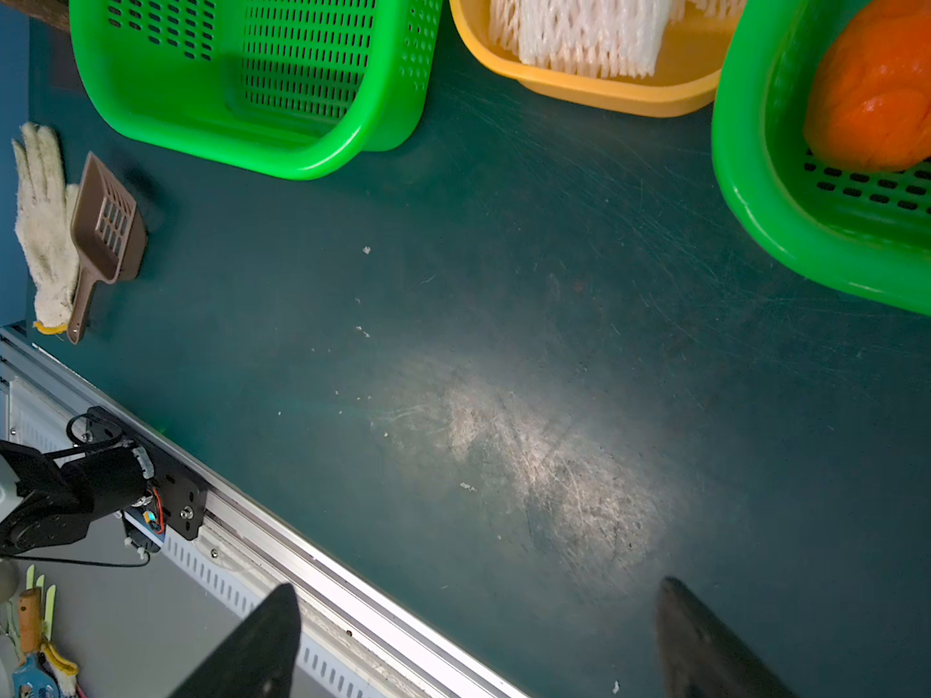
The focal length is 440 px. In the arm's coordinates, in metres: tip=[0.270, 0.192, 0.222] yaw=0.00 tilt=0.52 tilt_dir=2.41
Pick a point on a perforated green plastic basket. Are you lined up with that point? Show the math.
Perforated green plastic basket: pixel (273, 87)
Spot straight below the gripper: (597, 411)
Offset right in the image ≈ -0.267 m
Offset up in the image ≈ 0.232 m
Image right, in the arm's axes = (cos(yaw), sin(yaw)) = (cos(0.00), sin(0.00)) = (1.000, 0.000)
Image up, in the arm's axes = (-sin(yaw), cos(yaw)) = (0.000, 1.000)
Move = offset right * image right + offset up * image up = -0.267 * (1.000, 0.000) + 0.232 * (0.000, 1.000) = (-0.267, 0.232) m
Target = tip + move = (0.270, 0.192) + (-0.267, 0.232) = (0.003, 0.424) m
Distance to move = sqrt((-0.267)^2 + 0.232^2) = 0.354 m
Lined up (within 0.02 m)? 0.354 >= 0.02, so no
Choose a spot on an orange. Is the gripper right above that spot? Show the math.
Orange: pixel (927, 66)
Spot straight below the gripper: (597, 411)
Offset right in the image ≈ 0.119 m
Offset up in the image ≈ 0.145 m
Image right, in the arm's axes = (cos(yaw), sin(yaw)) = (cos(0.00), sin(0.00)) = (1.000, 0.000)
Image up, in the arm's axes = (-sin(yaw), cos(yaw)) = (0.000, 1.000)
Move = offset right * image right + offset up * image up = 0.119 * (1.000, 0.000) + 0.145 * (0.000, 1.000) = (0.119, 0.145) m
Target = tip + move = (0.270, 0.192) + (0.119, 0.145) = (0.389, 0.337) m
Distance to move = sqrt(0.119^2 + 0.145^2) = 0.188 m
Lined up (within 0.02 m)? 0.188 >= 0.02, so no
